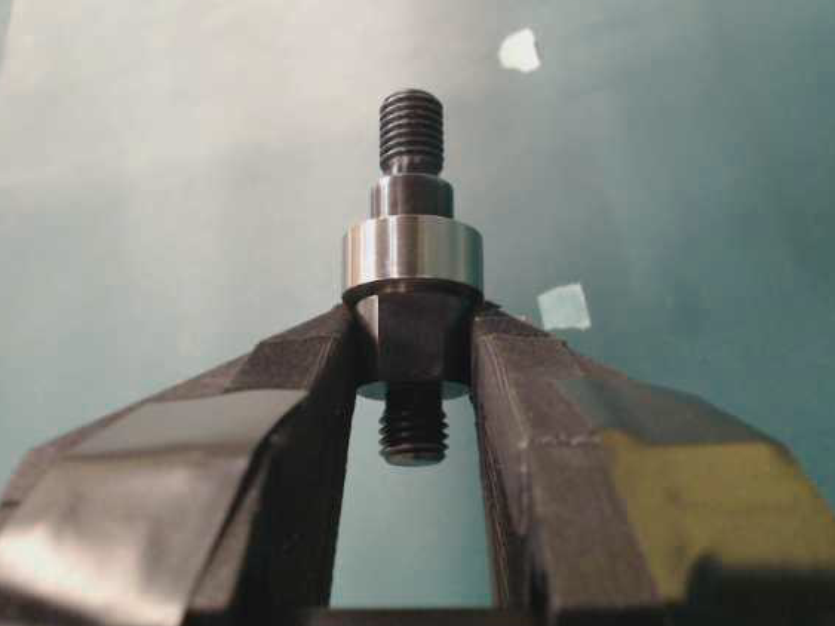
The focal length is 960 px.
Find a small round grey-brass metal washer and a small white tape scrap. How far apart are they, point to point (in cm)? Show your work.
Small round grey-brass metal washer: at (389, 246), depth ≈ 15.5 cm
Small white tape scrap: at (564, 310), depth ≈ 23.1 cm
Difference across the image ≈ 4.0 cm
Depth difference = 23.1 − 15.5 = 7.6 cm
Total distance = √(difference across the image² + depth difference²) = √(4.0² + 7.6²) = 8.6 cm
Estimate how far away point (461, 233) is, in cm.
15.8
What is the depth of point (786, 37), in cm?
23.9
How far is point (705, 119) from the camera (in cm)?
23.7
